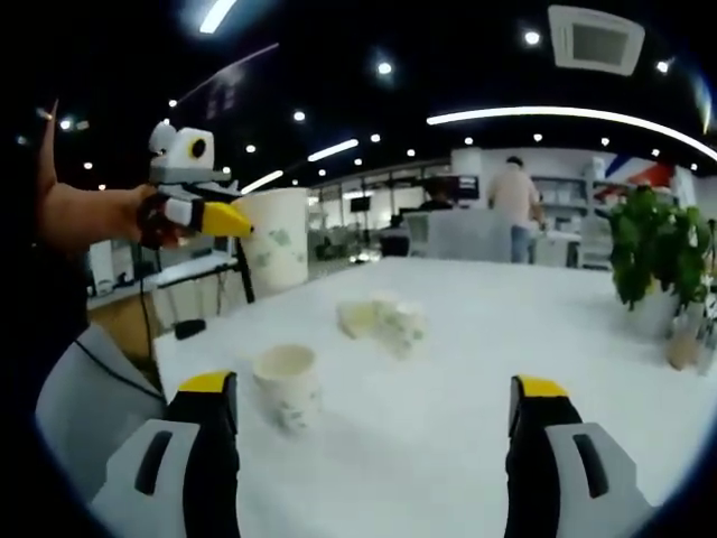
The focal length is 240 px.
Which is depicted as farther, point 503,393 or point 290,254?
point 503,393

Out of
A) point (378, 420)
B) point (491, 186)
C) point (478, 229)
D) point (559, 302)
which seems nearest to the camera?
point (378, 420)

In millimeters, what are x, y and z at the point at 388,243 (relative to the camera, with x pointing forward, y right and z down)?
(4737, 360, -579)

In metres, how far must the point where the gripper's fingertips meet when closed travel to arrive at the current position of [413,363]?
0.25

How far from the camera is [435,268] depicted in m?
1.00

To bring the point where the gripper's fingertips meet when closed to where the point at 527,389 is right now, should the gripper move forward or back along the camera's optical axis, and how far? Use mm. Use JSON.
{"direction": "back", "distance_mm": 46}

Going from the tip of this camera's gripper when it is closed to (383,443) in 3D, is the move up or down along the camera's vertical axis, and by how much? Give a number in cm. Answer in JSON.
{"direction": "down", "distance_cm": 12.8}

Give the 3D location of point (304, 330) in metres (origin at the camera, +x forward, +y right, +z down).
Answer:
(0.504, -0.147, 0.128)

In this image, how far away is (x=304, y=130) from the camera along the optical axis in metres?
3.70

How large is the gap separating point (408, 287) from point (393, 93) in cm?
331.2

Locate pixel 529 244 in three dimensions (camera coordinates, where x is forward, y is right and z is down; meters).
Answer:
(2.227, 1.785, -0.312)

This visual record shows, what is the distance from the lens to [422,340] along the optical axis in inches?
14.24

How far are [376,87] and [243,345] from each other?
137.22 inches

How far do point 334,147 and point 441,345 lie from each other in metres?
4.71

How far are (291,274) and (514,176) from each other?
2446 millimetres

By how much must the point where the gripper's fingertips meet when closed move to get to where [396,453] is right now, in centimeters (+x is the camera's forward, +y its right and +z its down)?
(6.4, 1.5, 13.1)

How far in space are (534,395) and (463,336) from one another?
0.36 meters

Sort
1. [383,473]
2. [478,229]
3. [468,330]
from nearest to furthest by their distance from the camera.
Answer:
1. [383,473]
2. [468,330]
3. [478,229]

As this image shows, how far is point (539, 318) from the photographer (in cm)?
43.1

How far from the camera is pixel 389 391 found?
0.966ft

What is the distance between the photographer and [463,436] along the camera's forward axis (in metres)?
0.20

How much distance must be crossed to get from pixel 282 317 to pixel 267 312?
78mm

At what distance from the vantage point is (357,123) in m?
3.70

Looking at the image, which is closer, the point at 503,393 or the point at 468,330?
the point at 503,393

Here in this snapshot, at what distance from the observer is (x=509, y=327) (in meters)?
0.42

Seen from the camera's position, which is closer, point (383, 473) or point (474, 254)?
point (383, 473)

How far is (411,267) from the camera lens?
41.70 inches
